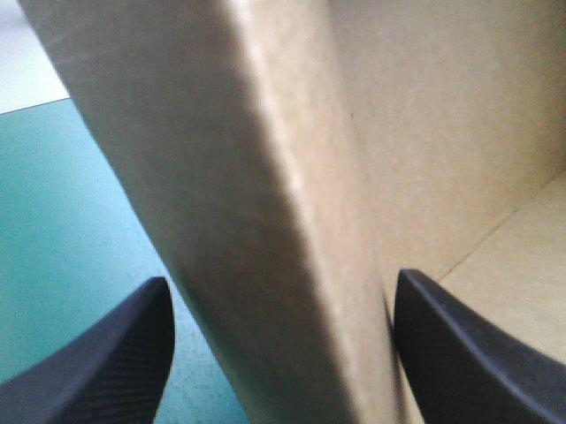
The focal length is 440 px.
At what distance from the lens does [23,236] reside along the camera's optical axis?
0.45 metres

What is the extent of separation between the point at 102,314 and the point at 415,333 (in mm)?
381

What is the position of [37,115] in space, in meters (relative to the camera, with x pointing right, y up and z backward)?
(-0.291, 0.090, -0.531)

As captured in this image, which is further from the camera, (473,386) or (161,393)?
(161,393)

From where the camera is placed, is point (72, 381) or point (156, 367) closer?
point (72, 381)

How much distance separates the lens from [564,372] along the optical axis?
0.07m

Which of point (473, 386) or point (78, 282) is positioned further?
point (78, 282)

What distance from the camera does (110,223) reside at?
46.5cm

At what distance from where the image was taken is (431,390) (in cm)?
9.6

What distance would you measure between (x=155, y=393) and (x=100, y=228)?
0.39 metres

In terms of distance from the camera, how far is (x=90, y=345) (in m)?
0.08

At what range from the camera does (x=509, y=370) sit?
0.07 m

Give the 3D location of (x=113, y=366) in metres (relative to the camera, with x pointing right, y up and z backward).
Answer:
(-0.030, -0.032, -0.081)

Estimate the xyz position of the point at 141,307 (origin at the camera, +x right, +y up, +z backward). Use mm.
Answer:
(-30, -26, -97)

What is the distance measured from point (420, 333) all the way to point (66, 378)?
0.236 ft

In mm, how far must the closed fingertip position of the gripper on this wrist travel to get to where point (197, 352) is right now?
319

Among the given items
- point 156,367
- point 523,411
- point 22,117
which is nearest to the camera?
point 523,411

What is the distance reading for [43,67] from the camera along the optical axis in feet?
1.86

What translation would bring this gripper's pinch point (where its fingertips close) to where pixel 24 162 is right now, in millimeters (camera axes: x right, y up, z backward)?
(-288, 63, -376)

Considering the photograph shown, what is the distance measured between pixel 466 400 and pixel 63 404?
0.217ft

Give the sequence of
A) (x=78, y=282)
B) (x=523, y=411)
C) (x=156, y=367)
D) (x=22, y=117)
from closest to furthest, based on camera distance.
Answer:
(x=523, y=411) → (x=156, y=367) → (x=78, y=282) → (x=22, y=117)

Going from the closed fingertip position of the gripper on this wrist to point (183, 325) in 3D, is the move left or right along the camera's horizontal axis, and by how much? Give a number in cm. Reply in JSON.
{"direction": "left", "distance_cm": 9.3}

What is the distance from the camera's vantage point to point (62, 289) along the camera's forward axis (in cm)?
42.6

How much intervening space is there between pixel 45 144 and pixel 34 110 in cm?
5.6

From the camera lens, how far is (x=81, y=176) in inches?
19.39

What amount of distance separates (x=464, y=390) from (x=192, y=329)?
1.211 ft

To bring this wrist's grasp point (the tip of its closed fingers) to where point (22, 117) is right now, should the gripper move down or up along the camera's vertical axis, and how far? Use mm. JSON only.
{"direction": "up", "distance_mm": 118}
